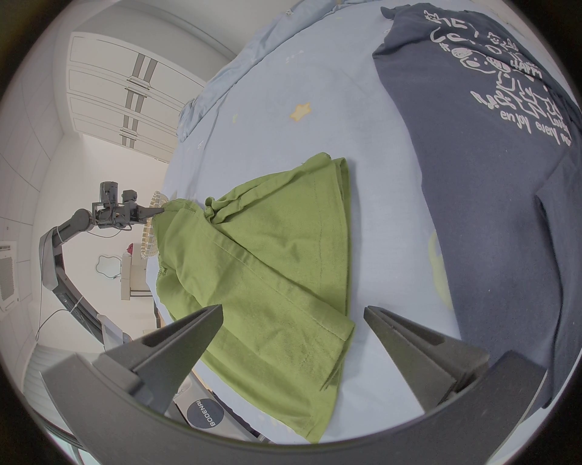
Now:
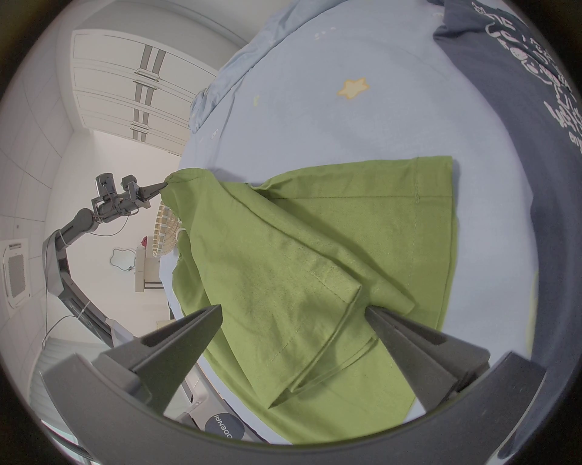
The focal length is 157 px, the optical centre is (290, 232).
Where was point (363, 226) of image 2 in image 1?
[290, 211]
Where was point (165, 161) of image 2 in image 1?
[152, 167]
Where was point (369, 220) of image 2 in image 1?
[293, 207]
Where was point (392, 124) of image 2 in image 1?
[318, 140]
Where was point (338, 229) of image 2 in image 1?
[276, 215]
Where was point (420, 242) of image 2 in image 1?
[321, 217]
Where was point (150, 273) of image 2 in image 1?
[136, 281]
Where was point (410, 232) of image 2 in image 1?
[316, 211]
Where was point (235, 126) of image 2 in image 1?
[218, 139]
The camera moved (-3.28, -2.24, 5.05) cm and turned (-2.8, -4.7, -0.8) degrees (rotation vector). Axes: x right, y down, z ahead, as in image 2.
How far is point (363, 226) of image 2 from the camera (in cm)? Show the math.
In image 1: (290, 211)
Lens distortion: small
Without the rotation = (290, 211) rotated by (2.8, 4.7, 0.8) degrees = (303, 203)
Disparity in x = 303 - 363 = -60 px
Pixels from centre = 303 - 290 = 13 px
Depth = (focal length × move right - pixels from centre × move ahead) / disparity = (157 × (-3.28) - 13 × 5.05) / (-60) = (-514.96 - 65.65) / (-60) = -580.61 / (-60) = 9.7 cm
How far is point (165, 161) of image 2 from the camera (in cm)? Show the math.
In image 1: (152, 167)
Lens distortion: too large to triangulate
Depth by eye ≈ 195.1 cm
